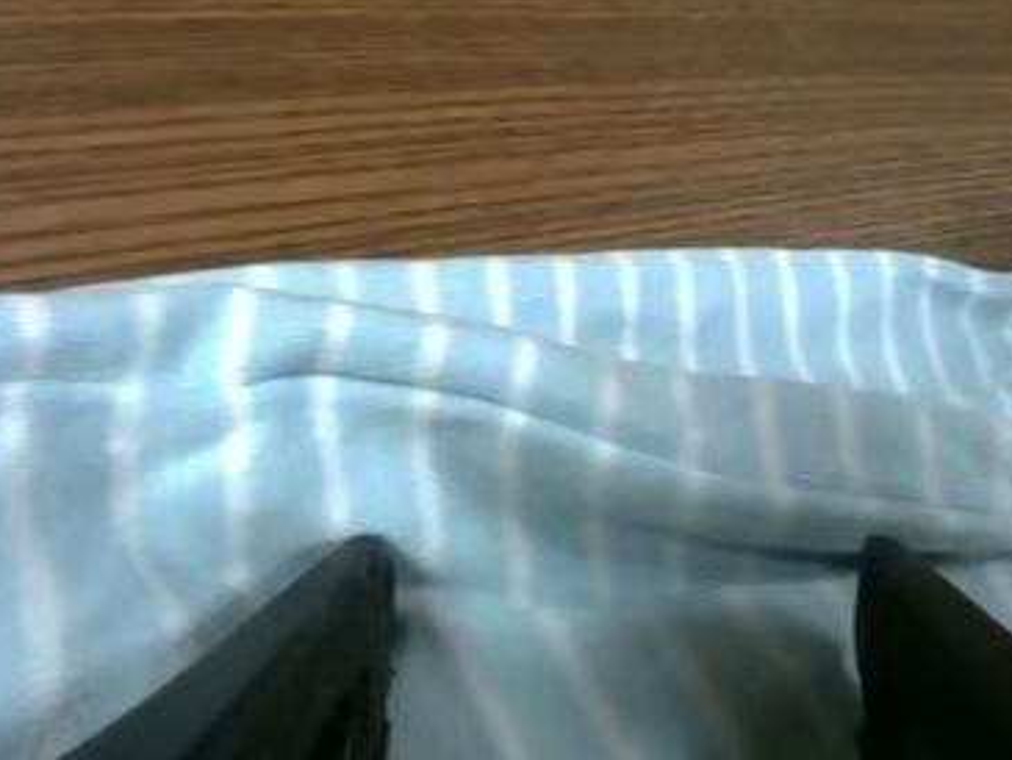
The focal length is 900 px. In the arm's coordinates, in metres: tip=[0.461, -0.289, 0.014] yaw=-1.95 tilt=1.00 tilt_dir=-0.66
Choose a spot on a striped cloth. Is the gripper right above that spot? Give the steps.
Striped cloth: at (627, 431)
Where the gripper would land: (551, 608)
Offset right in the picture ≈ 0.007 m
Offset up in the picture ≈ 0.022 m
Picture right, in the arm's axes = (cos(yaw), sin(yaw)) = (cos(-1.95), sin(-1.95)) = (-0.370, -0.929)
Picture up, in the arm's axes = (-sin(yaw), cos(yaw)) = (0.929, -0.370)
Move = offset right · picture right + offset up · picture up = 0.007 · (-0.370, -0.929) + 0.022 · (0.929, -0.370) = (0.018, -0.015) m
Target = tip + move = (0.461, -0.289) + (0.018, -0.015) = (0.479, -0.304) m
Distance to move = √(0.018² + (-0.015)²) = 0.023 m
Lined up (within 0.02 m)? 0.023 ≥ 0.02, so no
